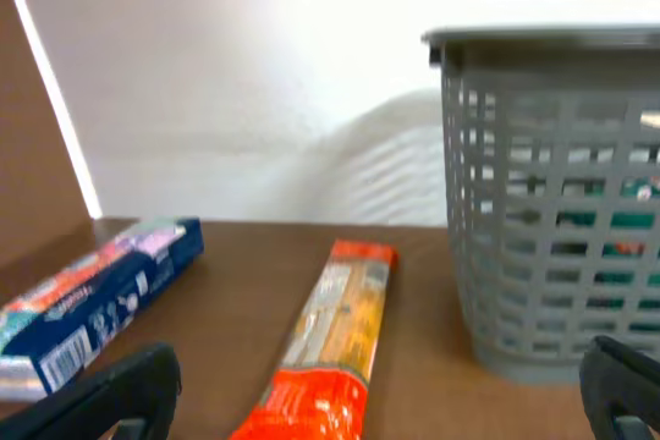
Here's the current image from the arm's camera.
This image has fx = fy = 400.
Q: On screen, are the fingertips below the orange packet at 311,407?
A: No
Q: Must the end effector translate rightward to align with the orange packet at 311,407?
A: No
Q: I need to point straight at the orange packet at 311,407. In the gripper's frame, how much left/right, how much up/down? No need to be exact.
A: Left by 0.05 m / down by 0.17 m
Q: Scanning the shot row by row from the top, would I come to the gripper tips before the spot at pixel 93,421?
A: Yes
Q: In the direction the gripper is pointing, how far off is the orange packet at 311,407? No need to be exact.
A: Approx. 0.12 m
